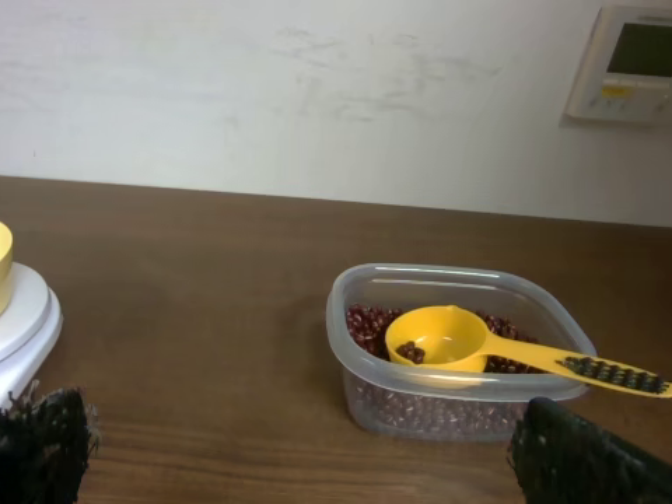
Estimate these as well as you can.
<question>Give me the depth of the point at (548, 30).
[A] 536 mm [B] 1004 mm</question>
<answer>[A] 536 mm</answer>
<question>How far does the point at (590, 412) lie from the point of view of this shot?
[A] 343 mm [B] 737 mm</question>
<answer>[A] 343 mm</answer>
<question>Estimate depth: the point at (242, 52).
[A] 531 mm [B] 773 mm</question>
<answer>[A] 531 mm</answer>
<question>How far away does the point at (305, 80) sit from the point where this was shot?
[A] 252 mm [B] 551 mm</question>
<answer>[B] 551 mm</answer>
